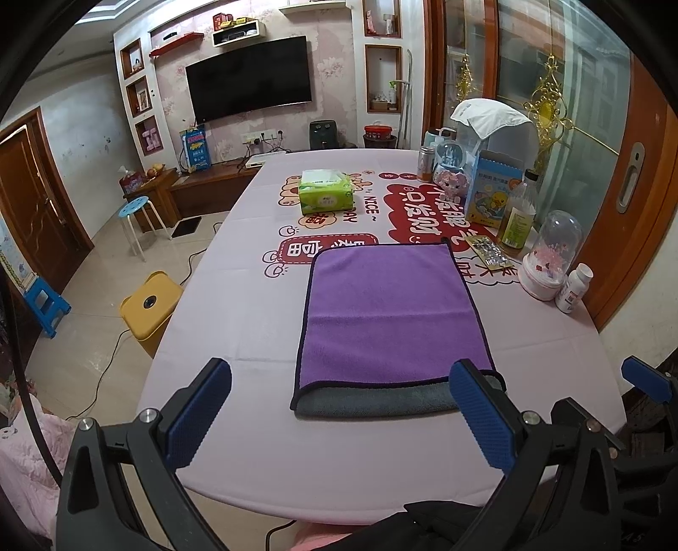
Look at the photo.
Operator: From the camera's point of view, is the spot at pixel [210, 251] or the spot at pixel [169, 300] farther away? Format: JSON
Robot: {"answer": "spot at pixel [169, 300]"}
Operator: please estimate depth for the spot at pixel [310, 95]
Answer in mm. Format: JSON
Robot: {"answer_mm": 1745}
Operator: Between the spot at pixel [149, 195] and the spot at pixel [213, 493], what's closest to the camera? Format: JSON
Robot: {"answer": "spot at pixel [213, 493]"}
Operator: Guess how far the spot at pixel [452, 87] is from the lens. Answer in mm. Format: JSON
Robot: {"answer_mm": 1058}
